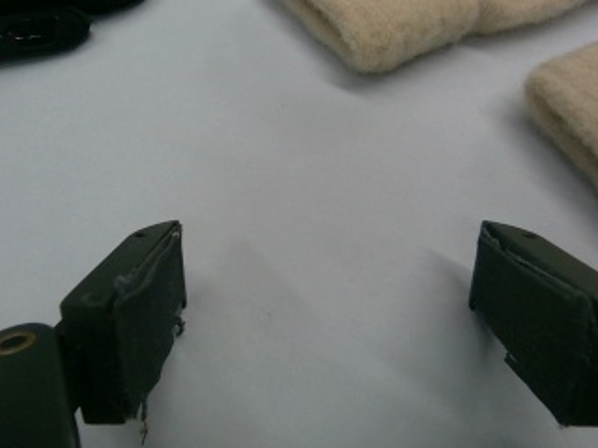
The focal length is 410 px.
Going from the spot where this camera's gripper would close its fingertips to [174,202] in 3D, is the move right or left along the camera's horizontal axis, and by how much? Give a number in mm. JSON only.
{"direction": "left", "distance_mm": 45}

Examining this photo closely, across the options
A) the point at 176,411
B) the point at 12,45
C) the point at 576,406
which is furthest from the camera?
the point at 12,45

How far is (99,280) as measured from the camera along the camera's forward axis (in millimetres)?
65

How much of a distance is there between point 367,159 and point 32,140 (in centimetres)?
11.0

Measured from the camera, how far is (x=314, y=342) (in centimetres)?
10.2

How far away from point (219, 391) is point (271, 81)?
0.343 feet

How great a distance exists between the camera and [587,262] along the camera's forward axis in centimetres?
11.6

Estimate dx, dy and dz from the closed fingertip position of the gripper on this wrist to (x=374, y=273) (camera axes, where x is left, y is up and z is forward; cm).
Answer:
(-1.3, -0.7, -0.1)

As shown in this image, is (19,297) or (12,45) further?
(12,45)

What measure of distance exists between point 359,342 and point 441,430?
0.088ft

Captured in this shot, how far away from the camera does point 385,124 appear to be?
138mm

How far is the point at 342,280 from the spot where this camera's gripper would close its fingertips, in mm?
10

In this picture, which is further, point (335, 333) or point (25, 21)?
point (25, 21)

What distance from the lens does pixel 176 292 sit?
0.086 meters

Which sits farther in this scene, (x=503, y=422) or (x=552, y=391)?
(x=503, y=422)

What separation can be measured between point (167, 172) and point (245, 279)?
44 mm

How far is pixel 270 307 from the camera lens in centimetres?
10.6

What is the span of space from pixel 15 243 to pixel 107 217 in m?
0.026

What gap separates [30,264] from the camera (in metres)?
0.111

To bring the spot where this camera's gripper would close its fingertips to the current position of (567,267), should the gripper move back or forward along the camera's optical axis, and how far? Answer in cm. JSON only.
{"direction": "back", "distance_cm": 4.3}

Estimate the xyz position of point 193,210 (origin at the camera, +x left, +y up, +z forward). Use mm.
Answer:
(31, 4, 120)

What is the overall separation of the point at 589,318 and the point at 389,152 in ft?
0.268

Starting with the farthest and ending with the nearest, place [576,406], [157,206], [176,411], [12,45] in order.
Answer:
1. [12,45]
2. [157,206]
3. [176,411]
4. [576,406]

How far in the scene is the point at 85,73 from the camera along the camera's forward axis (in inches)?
5.81

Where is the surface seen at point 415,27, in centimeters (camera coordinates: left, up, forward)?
(-3.8, 6.5, 13.3)

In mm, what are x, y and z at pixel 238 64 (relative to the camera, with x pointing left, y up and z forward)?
(23, 59, 151)

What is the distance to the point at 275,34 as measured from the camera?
0.159m
